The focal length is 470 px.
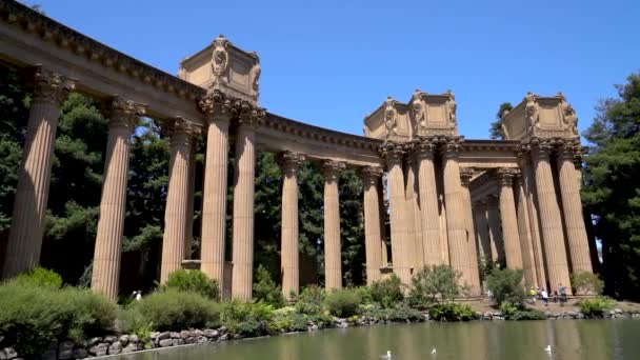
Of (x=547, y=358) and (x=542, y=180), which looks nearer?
(x=547, y=358)

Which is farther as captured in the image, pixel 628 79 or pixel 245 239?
pixel 628 79

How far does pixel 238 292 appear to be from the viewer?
26031 mm

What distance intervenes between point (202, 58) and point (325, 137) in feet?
36.1

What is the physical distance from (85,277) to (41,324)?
24.3m

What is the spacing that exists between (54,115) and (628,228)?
35.9 m

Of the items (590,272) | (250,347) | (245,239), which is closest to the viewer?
(250,347)

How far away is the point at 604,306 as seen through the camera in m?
29.1

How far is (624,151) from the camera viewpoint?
115 ft

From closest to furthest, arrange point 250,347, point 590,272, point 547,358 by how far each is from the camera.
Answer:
point 547,358
point 250,347
point 590,272

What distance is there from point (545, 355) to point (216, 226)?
18.2m

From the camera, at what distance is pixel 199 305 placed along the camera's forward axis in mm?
18281

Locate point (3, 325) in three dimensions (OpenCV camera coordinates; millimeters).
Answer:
(-7980, 3678, 11945)

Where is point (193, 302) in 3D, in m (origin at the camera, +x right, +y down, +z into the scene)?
(-4.83, 4.67, 18.05)

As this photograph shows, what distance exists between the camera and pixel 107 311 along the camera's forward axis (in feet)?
49.8

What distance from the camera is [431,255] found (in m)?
33.9

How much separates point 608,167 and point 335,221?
806 inches

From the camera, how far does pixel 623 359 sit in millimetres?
10914

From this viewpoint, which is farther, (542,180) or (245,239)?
(542,180)

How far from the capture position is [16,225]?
1900 cm

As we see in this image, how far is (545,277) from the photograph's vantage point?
36.6m

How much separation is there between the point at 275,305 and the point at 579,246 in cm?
2304

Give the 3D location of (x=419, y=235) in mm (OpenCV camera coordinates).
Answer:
(7504, 4169, 35719)
